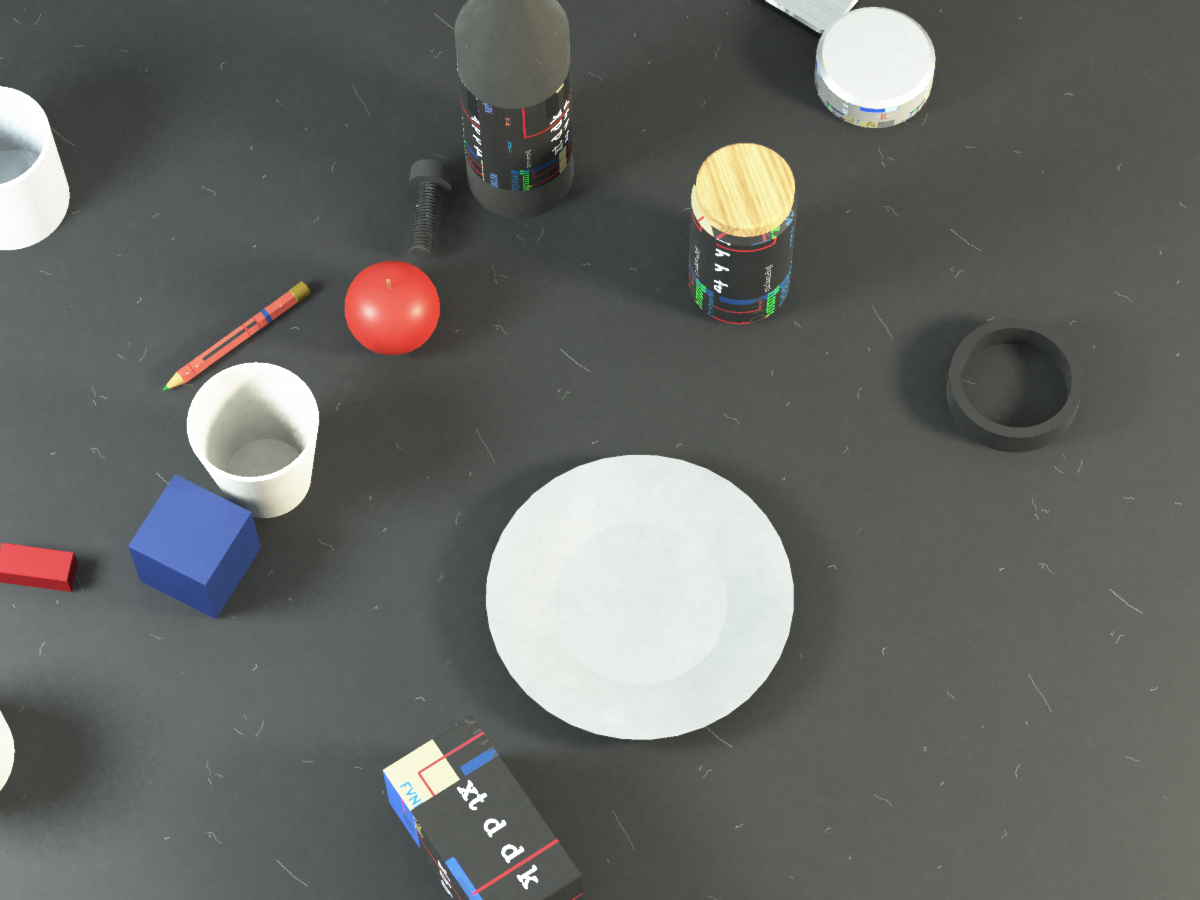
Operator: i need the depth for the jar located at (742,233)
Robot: About 6.9 feet.
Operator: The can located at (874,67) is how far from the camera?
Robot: About 7.5 feet.
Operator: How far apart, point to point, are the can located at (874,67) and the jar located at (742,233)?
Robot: About 0.8 feet.
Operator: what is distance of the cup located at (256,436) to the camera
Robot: About 7.2 feet.
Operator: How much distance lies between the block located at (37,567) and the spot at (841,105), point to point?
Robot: About 2.1 feet.
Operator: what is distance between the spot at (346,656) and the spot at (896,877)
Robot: About 1.3 feet.
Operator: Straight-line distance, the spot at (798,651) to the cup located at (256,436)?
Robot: About 1.3 feet.
